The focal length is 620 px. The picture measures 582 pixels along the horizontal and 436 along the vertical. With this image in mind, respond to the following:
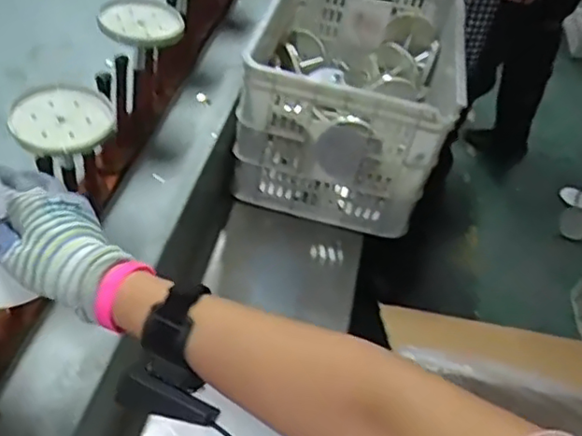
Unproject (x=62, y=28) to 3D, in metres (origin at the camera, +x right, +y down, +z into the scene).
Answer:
(-0.406, -0.336, 1.090)

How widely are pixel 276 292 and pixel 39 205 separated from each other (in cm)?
64.1

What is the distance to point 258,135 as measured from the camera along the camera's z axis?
1.049 meters

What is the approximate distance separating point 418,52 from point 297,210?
0.434m

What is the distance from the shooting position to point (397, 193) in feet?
3.551

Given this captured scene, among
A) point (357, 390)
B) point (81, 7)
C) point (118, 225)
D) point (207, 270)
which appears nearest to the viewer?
point (357, 390)

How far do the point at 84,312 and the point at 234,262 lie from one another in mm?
609

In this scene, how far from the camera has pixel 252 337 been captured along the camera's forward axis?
38.9cm

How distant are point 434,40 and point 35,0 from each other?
767 millimetres

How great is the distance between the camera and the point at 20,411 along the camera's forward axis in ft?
1.992

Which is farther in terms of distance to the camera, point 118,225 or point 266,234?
point 266,234

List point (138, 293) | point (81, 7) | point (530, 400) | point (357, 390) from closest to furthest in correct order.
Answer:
point (357, 390) < point (138, 293) < point (530, 400) < point (81, 7)

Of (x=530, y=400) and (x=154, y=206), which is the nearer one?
(x=530, y=400)

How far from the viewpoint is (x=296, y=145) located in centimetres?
104.6

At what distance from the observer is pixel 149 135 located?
0.940 metres

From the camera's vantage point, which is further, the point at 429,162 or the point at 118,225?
the point at 429,162

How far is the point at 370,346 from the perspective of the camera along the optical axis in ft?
1.224

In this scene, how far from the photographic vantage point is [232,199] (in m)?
1.146

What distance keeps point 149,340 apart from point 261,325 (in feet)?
0.272

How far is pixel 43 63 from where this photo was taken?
103.9 centimetres

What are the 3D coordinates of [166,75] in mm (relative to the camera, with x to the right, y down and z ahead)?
(-200, -229, 998)

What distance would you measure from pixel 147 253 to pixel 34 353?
0.197 m

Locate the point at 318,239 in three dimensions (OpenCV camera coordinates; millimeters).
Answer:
(48, 39, 1123)
